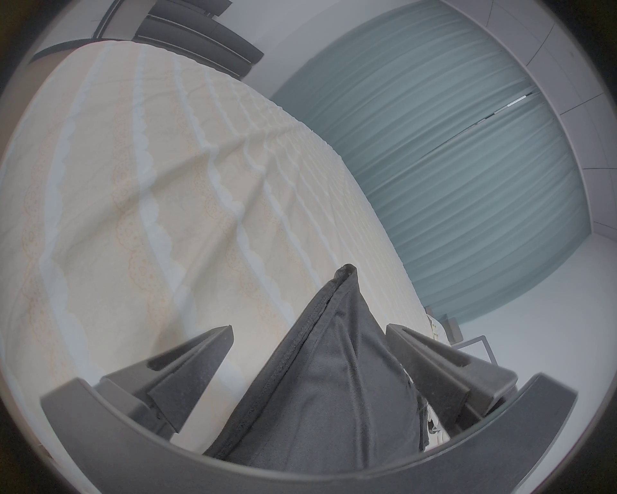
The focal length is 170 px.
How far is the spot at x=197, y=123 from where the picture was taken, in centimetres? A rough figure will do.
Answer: Around 17 cm.
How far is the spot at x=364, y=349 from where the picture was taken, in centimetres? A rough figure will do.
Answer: Around 22 cm.
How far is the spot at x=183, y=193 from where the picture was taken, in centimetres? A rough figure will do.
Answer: Around 12 cm.
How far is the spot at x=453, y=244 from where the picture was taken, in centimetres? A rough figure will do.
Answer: Around 122 cm.
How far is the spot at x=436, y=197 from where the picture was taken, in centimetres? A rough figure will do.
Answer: Around 120 cm.
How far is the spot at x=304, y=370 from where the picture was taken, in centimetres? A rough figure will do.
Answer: Around 13 cm.
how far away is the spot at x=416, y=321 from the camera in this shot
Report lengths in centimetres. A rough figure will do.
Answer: Around 70 cm.
